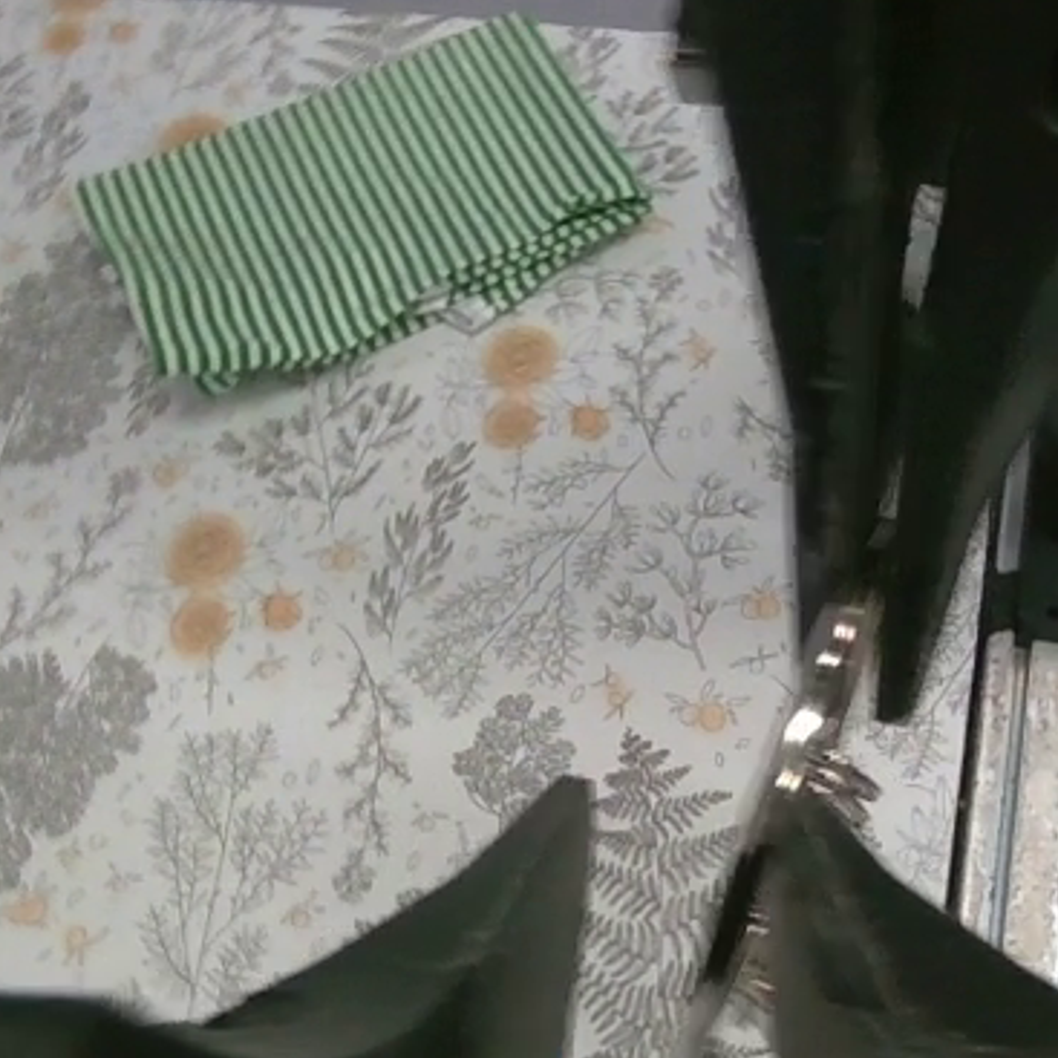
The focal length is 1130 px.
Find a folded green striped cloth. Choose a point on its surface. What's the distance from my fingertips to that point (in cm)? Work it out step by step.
Where the fingertips would meet: pixel (667, 804), depth ≈ 14.9 cm
Folded green striped cloth: pixel (361, 203), depth ≈ 60.5 cm
Forward = object depth - fingertip depth = 60.5 - 14.9 = 45.6 cm
Right of the fingertips ≈ -17.7 cm
Down from the fingertips ≈ -26.9 cm
Straight-line distance = √(forward² + right² + down²) = √(45.6² + (-17.7)² + (-26.9)²) = 55.8 cm
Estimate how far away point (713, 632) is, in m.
0.506
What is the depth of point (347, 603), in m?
0.523
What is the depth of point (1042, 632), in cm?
48.8
